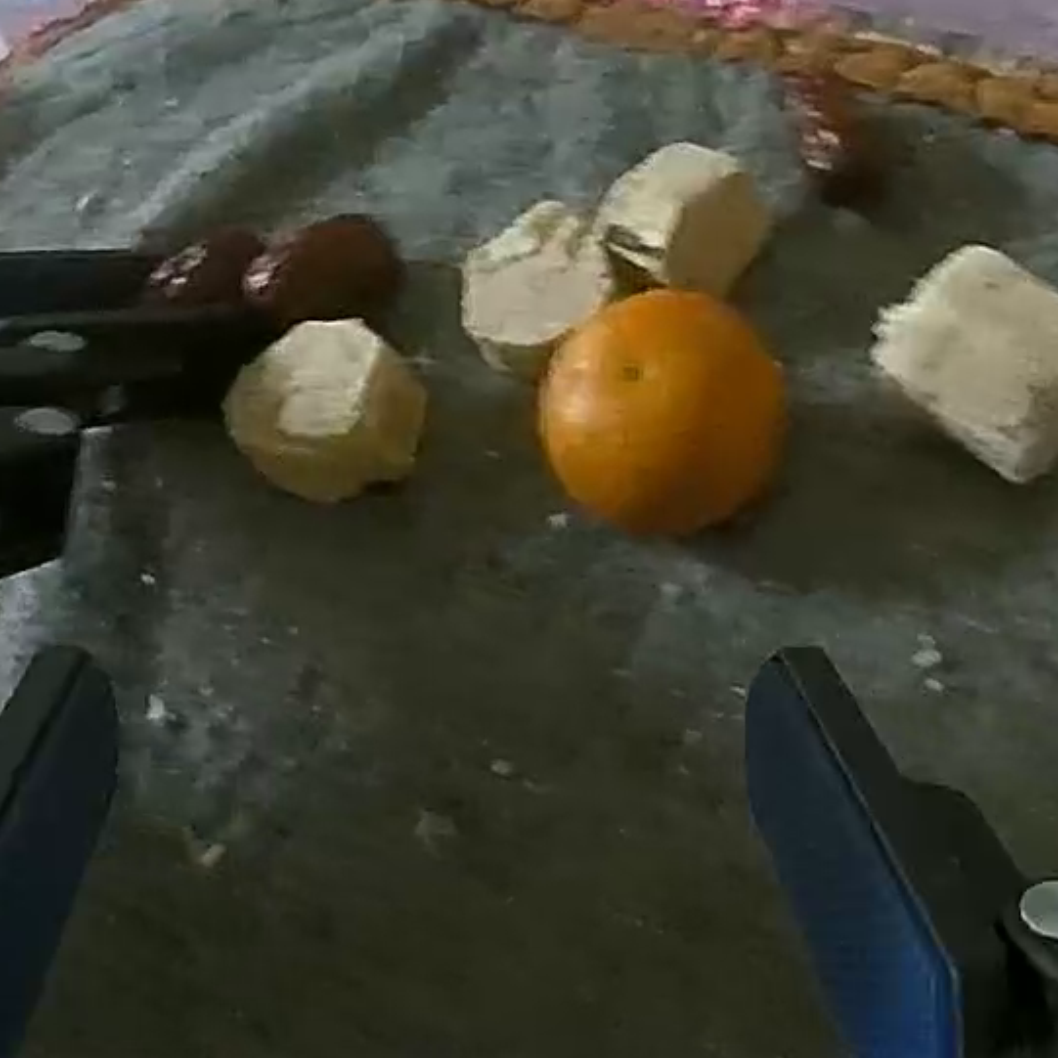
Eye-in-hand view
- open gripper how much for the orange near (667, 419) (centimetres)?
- I'd estimate 3.3 centimetres.
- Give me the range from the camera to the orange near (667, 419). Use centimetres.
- That's 15.4 centimetres.
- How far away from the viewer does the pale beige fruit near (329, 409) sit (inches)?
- Looks like 7.1 inches.
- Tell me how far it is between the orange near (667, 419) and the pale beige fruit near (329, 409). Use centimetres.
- Straight line: 5.3 centimetres.
